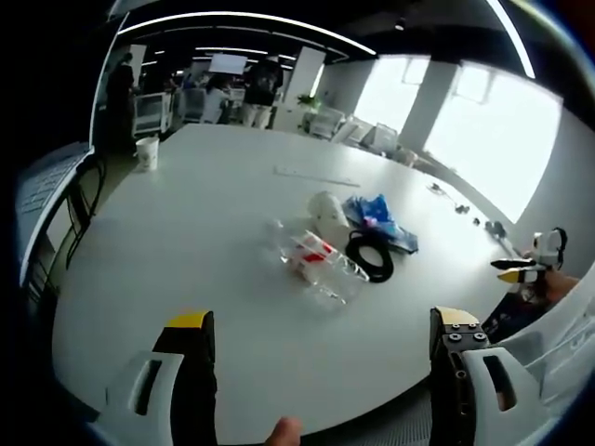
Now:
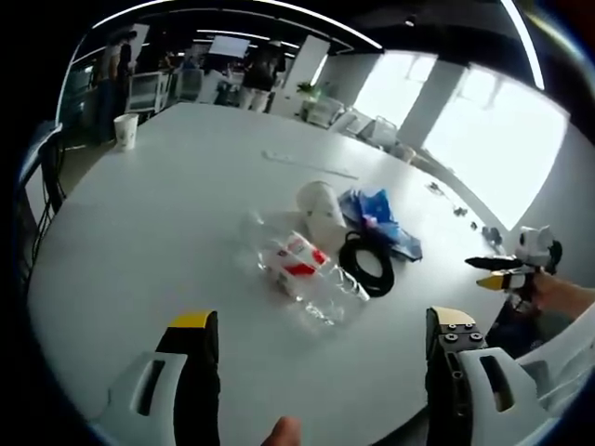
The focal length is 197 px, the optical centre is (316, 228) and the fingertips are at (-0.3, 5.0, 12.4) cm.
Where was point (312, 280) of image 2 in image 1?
[323, 266]
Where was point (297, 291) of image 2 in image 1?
[313, 276]
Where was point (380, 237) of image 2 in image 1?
[380, 234]
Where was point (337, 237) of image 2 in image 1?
[342, 235]
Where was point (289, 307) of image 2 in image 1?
[306, 290]
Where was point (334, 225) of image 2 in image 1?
[338, 225]
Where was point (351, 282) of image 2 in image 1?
[353, 266]
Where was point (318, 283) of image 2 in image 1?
[328, 268]
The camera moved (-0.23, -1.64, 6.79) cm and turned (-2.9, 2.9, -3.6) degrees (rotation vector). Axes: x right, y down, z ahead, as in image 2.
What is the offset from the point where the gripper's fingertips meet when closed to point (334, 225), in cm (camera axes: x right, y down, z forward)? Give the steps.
Match in image 1: (338, 225)
Lens distortion: small
Without the rotation = (338, 225) rotated by (2.9, -2.9, 3.6) degrees = (328, 216)
Parallax in y = 216 - 225 = -9 px, too small to triangulate
Depth by eye ≈ 27.3 cm
Right of the camera = (x - centre x) · depth / focal length = (334 - 316) · 27.3 / 197 = 2.5 cm
Down from the camera = (y - centre y) · depth / focal length = (225 - 228) · 27.3 / 197 = -0.4 cm
Offset = (right, down, depth) - fingertips = (2.5, -0.4, 27.3) - (-0.3, 5.0, 12.4) = (2.8, -5.4, 14.9) cm
Between the fingers? no
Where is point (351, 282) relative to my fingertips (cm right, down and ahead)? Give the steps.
Match in image 1: (353, 266)
Lens distortion: small
Without the rotation = (353, 266) rotated by (2.9, -2.9, 3.6) degrees = (340, 257)
Parallax in y = 257 - 282 = -25 px
Pixels from centre = 257 - 228 = 29 px
Depth = (focal length · move down - pixels from centre · move ahead) / parallax = (197 · (-1.64) - 29 · 6.79) / (-25) = (-323.08 - 196.91) / (-25) = -519.99 / (-25) = 20.8 cm
Right of the camera ≈ 3.9 cm
Down from the camera ≈ 5.9 cm
Offset = (right, down, depth) - fingertips = (3.9, 5.9, 20.8) - (-0.3, 5.0, 12.4) = (4.2, 0.9, 8.4) cm
Between the fingers? no
